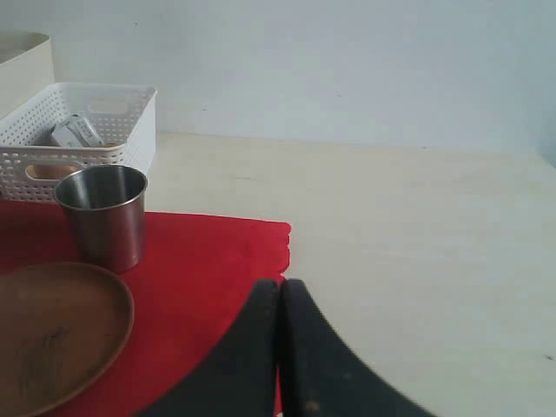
(1) the camera and the round brown plate @ [53, 334] less than 23 cm apart? Answer in JSON.
Solution: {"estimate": false}
(2) the camera and pixel [241, 84] less than 90 cm apart? Answer in JSON.
Solution: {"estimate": true}
(3) the camera and the white lattice basket @ [137, 139] less than 120 cm apart? Answer in JSON.
Solution: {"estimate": true}
(4) the camera and the steel cup @ [105, 213] less than 10 cm apart? Answer in JSON.
Solution: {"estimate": false}
(5) the camera and pixel [218, 319] less than 21 cm apart? Answer in JSON.
Solution: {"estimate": false}
(6) the camera and pixel [394, 116] less than 130 cm apart? Answer in JSON.
Solution: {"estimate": true}
(7) Along the viewing direction, how far away is pixel [551, 31] (centimeters)? Answer in JSON.
Solution: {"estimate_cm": 59}
(8) Pixel [356, 22] is how far from the camera (centimeters)? Answer in JSON.
Solution: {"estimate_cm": 60}
